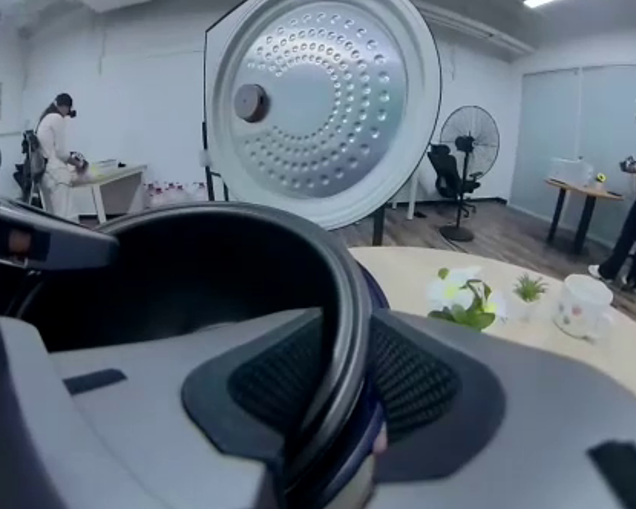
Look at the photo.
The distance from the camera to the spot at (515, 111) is 2.55 metres.
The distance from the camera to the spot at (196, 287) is 0.20 metres.
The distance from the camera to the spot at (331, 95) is 0.18 metres.
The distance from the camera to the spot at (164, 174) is 2.70 metres.
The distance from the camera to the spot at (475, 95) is 2.51 metres.
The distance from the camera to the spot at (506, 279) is 0.48 metres.
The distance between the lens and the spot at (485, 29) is 1.67 metres.
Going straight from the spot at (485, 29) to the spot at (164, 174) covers 4.83 metres.
